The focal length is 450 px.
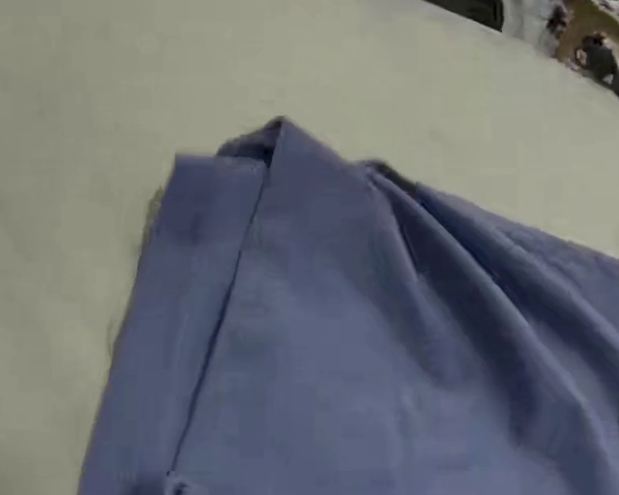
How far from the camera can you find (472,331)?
0.732 ft

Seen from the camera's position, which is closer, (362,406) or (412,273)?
(362,406)

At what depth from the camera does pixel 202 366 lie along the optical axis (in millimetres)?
166

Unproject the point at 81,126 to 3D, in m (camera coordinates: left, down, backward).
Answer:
(0.133, -0.079, -0.246)

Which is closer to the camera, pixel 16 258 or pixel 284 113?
pixel 16 258

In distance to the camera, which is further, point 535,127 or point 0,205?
point 535,127

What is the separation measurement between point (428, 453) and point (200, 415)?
10.1 cm

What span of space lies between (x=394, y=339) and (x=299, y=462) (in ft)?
0.244

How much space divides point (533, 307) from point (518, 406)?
60 millimetres

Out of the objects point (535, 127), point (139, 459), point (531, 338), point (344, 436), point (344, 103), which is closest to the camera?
point (139, 459)

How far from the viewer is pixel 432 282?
23.3 cm

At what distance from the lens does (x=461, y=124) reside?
1.362 ft

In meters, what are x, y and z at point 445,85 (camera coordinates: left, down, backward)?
(-0.157, -0.177, -0.478)

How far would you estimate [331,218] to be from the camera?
229 millimetres

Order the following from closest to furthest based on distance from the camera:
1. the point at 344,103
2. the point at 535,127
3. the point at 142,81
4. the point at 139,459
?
the point at 139,459 < the point at 142,81 < the point at 344,103 < the point at 535,127

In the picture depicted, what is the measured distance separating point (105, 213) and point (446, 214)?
7.24 inches

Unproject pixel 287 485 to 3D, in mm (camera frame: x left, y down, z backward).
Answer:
(4, 87, -152)

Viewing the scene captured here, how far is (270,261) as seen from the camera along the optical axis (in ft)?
0.663

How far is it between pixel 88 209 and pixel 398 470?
188 millimetres

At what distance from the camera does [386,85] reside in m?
0.416

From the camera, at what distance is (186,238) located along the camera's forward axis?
19.7 centimetres

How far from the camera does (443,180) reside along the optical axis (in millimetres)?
330
